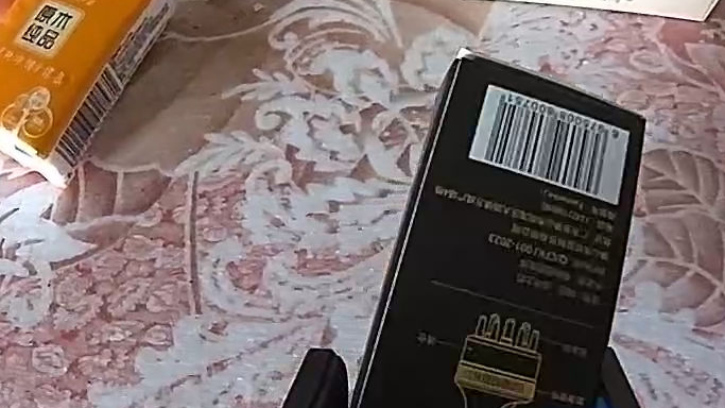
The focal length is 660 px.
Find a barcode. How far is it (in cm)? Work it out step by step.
Pixel: (522, 136)
Edge pixels: (477, 120), (624, 167)
Size in pixels = sqrt((624 - 477)^2 + (167 - 120)^2) = 154 px
Physical size: about 2.7 cm
Distance from the camera = focal length * physical size / size in pixels = 660 * 2.7 / 154 = 11.6 cm
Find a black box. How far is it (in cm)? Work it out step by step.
Pixel: (481, 366)
Edge pixels: (383, 285), (607, 342)
Size in pixels = sqrt((607 - 383)^2 + (342 - 285)^2) = 231 px
Physical size: about 3.7 cm
Distance from the camera = focal length * physical size / size in pixels = 660 * 3.7 / 231 = 10.6 cm
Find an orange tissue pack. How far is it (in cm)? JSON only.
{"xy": [39, 88], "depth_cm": 17.0}
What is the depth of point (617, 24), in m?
0.232
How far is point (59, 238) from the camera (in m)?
0.182
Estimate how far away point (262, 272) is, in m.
0.187
